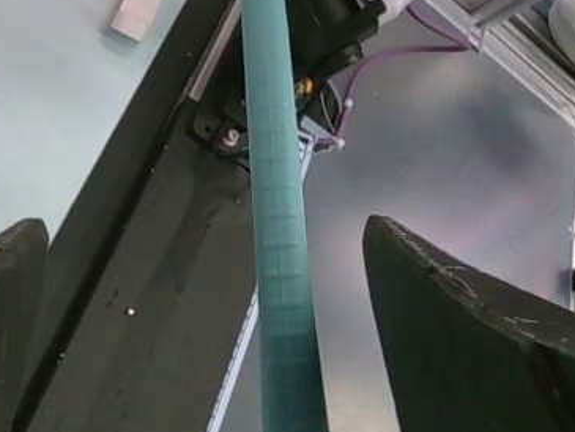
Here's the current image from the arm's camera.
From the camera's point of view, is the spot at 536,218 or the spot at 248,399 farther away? spot at 536,218
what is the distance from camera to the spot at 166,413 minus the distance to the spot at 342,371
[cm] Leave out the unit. -10.1
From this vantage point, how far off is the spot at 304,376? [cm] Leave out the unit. 12.6
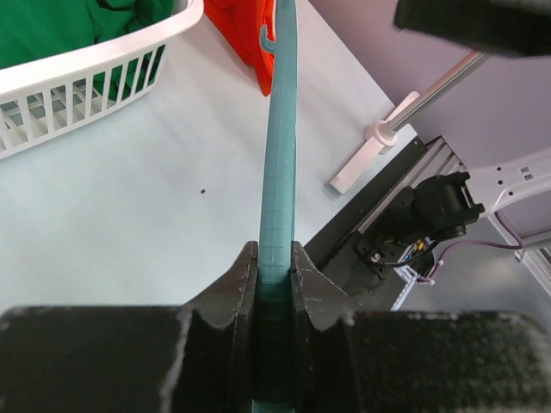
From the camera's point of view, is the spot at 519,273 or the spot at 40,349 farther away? spot at 519,273
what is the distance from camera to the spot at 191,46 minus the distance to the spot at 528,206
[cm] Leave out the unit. -19.0
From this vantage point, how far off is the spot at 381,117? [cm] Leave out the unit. 68.8
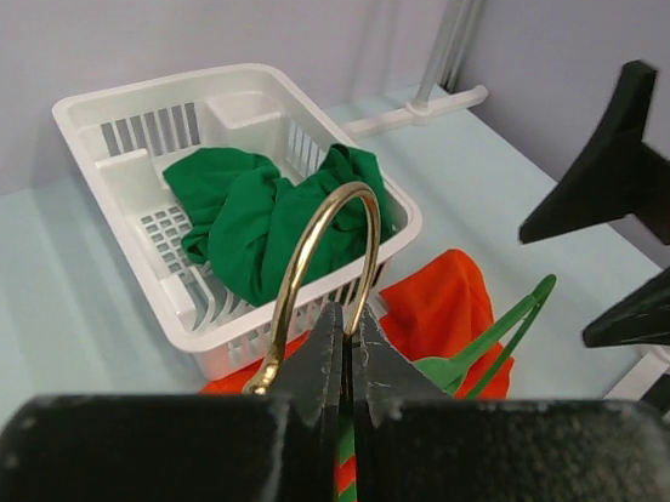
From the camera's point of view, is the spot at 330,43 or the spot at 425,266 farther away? spot at 330,43
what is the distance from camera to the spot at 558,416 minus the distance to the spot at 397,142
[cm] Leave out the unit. -85.4
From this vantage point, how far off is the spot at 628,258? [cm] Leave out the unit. 76.0
